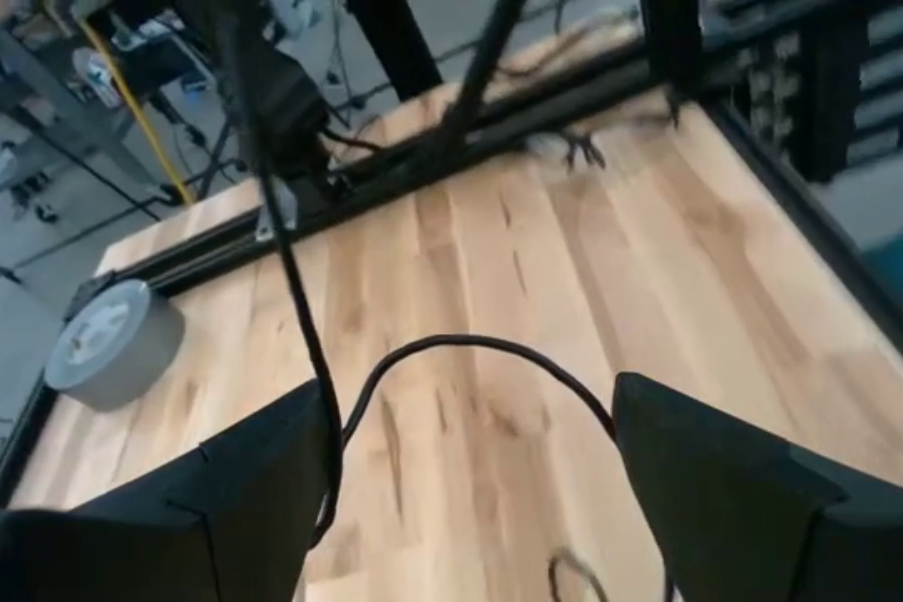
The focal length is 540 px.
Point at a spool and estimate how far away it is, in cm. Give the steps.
Pixel: (121, 336)
Edges: (72, 397), (161, 297)
Size in the image = √((161 − 72)² + (397 − 297)²) = 134 px
Real size ≈ 12.7 cm
Depth = focal length × real size / size in the image = 540 × 12.7 / 134 = 51.2 cm
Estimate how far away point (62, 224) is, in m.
3.044
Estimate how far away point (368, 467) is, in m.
0.380
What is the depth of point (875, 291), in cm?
30.7
